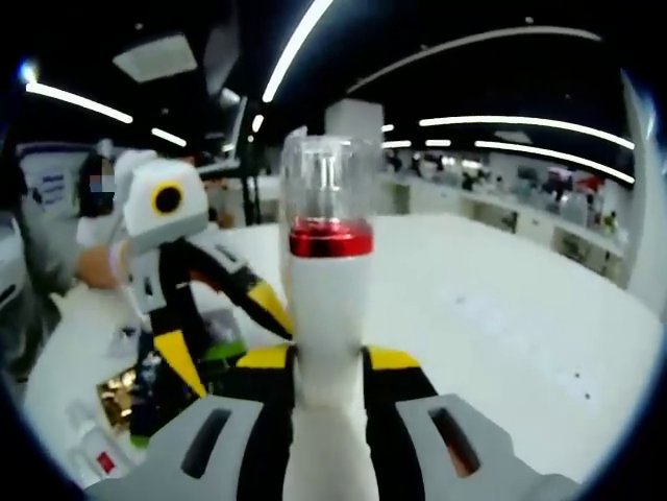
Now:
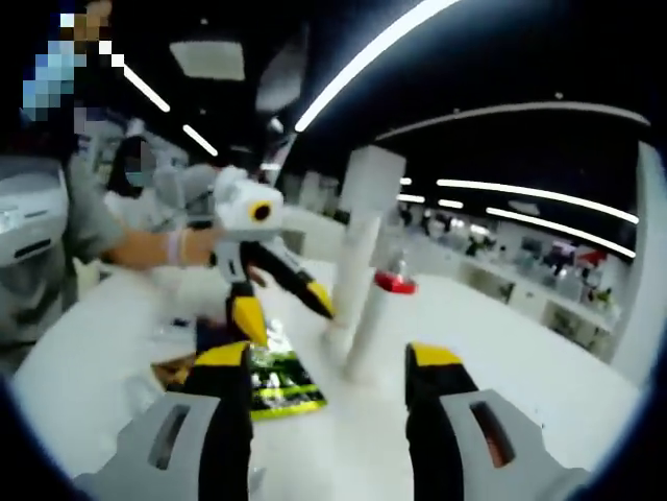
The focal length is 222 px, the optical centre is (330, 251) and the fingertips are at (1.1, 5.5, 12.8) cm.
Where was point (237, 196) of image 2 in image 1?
[132, 186]
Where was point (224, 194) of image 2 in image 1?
[125, 188]
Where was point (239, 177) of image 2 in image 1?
[141, 161]
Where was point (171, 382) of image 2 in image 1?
[112, 402]
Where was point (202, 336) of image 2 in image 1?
[145, 343]
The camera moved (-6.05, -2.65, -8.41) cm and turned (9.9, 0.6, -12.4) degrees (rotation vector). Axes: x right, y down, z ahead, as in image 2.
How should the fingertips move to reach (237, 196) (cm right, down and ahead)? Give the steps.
Same point in image 1: (132, 186)
Lens distortion: too large to triangulate
Depth ~ 22.9 cm
Right of the camera ~ -10.6 cm
Down from the camera ~ -6.2 cm
Offset = (right, down, depth) - fingertips = (-10.6, -6.2, 22.9) - (1.1, 5.5, 12.8) = (-11.7, -11.7, 10.1) cm
If I closed now, would that point be between the fingertips? no
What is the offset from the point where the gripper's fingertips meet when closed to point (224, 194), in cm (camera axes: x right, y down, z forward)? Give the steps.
Same point in image 1: (125, 188)
Lens distortion: too large to triangulate
Depth ~ 23.4 cm
Right of the camera ~ -12.5 cm
Down from the camera ~ -6.7 cm
Offset = (right, down, depth) - fingertips = (-12.5, -6.7, 23.4) - (1.1, 5.5, 12.8) = (-13.6, -12.2, 10.6) cm
If I closed now, would that point be between the fingertips? no
